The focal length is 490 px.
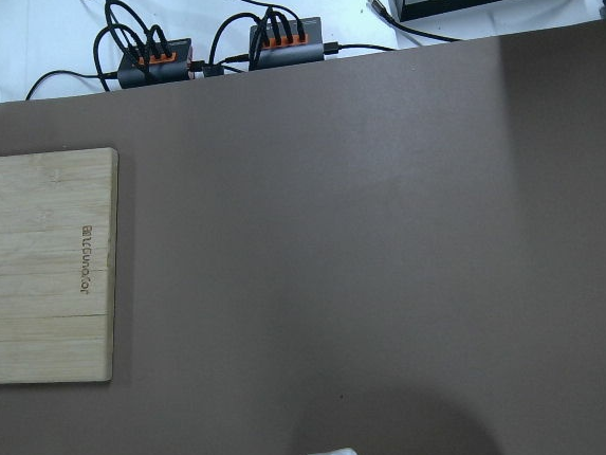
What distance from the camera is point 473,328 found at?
17.89 inches

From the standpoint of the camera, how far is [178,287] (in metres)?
0.496

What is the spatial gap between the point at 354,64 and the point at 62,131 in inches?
13.00

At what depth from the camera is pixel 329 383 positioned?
46.1cm

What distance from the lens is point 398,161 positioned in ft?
1.619

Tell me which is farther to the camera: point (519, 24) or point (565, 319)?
point (519, 24)

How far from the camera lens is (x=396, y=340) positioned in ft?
1.512

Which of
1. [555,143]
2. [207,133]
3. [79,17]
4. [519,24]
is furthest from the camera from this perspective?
[79,17]

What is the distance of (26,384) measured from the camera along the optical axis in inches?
19.48

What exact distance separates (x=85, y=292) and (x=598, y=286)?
492mm

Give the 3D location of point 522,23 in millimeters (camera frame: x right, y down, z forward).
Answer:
(270, -250, 602)

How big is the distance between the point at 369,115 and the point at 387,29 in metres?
0.184

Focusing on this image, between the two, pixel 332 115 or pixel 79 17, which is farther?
pixel 79 17

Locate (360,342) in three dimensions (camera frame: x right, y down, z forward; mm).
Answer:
(54, 109, 465)

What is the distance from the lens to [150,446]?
1.539 feet

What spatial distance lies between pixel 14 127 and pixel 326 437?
0.475 meters

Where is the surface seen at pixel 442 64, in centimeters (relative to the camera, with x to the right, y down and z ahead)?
(14.4, -16.9, 50.7)

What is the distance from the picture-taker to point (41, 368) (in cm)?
48.3

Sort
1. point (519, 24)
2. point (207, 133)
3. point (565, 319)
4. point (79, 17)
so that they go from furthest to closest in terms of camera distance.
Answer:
point (79, 17) > point (519, 24) > point (207, 133) > point (565, 319)

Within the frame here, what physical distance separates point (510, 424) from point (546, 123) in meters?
0.288

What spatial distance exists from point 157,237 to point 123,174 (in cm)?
8.2

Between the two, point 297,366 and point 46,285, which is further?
point 46,285

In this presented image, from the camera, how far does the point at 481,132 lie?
0.489 meters
